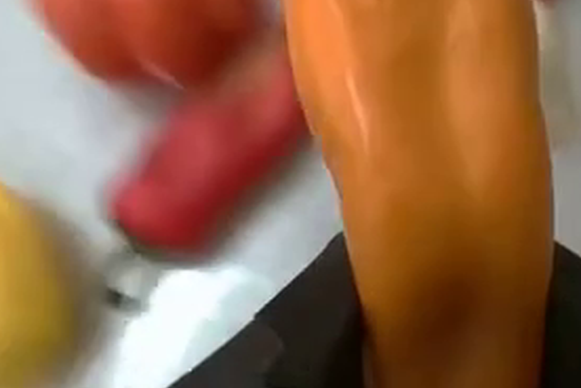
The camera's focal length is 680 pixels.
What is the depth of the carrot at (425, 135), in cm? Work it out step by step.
True size: about 2.6 cm
Edge pixels: (322, 155), (539, 114)
Size in pixels = sqrt((539 - 322)^2 + (155 - 114)^2) = 221 px
Distance = focal length * true size / size in pixels = 680 * 2.6 / 221 = 8.0 cm
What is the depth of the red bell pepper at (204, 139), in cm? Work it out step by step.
True size: about 3.7 cm
Edge pixels: (173, 112), (255, 185)
Size in pixels = sqrt((255 - 173)^2 + (185 - 112)^2) = 110 px
Distance = focal length * true size / size in pixels = 680 * 3.7 / 110 = 22.9 cm
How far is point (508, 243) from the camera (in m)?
0.08
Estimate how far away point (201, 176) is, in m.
0.22
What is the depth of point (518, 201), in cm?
7.9
